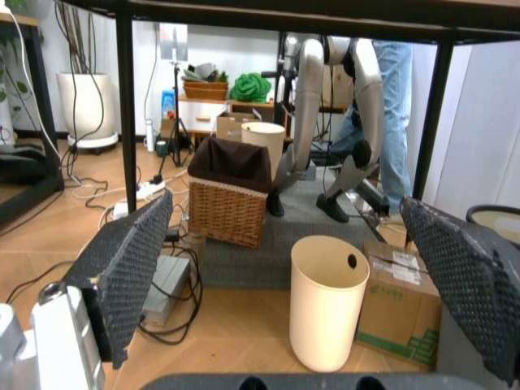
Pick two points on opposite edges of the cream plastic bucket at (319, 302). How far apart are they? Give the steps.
True size ≈ 20.2 cm
Edges: (290, 302), (361, 304)
Apparent size = √((361 − 290)² + (304 − 302)²) = 71 px
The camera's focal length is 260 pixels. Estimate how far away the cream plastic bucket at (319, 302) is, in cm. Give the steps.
Distance = focal length × true size ÷ apparent size = 260 × 20.2 ÷ 71 = 74.0 cm
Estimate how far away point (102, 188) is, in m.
1.74
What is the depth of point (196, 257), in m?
1.17
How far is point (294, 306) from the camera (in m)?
0.78
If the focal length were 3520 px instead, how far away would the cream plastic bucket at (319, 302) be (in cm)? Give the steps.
Distance = focal length × true size ÷ apparent size = 3520 × 20.2 ÷ 71 = 1001.5 cm
